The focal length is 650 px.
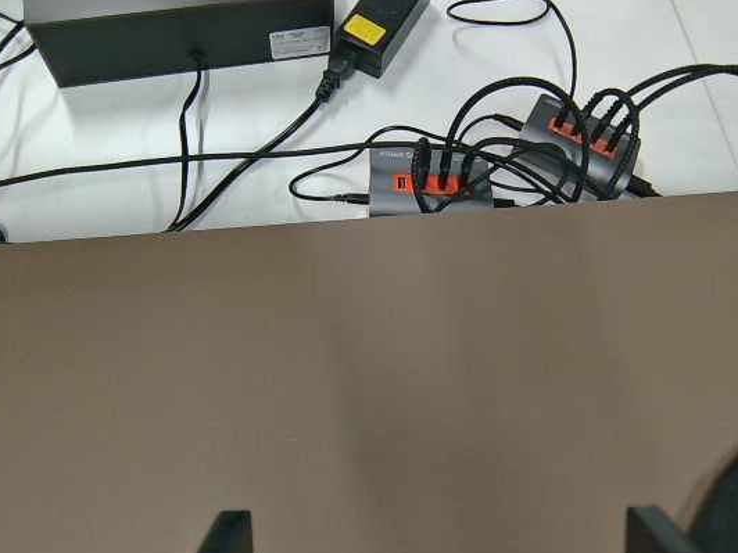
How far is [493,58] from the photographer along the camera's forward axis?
550mm

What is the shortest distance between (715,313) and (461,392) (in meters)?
0.174

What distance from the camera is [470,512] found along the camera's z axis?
334 millimetres

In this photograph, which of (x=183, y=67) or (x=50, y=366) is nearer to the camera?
(x=50, y=366)

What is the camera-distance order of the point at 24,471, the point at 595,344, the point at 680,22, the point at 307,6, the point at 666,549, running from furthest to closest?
the point at 680,22 > the point at 307,6 > the point at 595,344 > the point at 24,471 > the point at 666,549

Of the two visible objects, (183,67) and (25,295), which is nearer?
(25,295)

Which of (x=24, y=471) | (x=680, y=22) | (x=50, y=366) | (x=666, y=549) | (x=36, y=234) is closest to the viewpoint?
(x=666, y=549)

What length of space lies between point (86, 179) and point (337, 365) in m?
0.237

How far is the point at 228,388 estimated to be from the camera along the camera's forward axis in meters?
0.351

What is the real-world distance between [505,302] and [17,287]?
27.7cm

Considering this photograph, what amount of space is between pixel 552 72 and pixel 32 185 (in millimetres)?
417

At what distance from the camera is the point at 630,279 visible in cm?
40.3

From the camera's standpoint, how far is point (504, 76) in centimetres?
54.4

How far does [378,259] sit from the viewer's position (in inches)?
15.37

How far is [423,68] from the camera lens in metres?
0.538

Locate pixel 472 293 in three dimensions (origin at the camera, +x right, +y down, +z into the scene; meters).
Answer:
(0.062, 0.010, 0.388)

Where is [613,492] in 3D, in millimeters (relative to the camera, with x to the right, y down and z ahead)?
(133, 117, 344)

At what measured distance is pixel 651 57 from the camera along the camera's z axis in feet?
1.873

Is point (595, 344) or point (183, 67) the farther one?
point (183, 67)

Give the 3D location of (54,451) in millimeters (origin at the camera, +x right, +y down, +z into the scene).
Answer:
(-159, 88, 329)

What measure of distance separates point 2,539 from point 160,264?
0.519 ft

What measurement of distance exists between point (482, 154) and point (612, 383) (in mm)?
182

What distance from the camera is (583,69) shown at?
0.556 meters
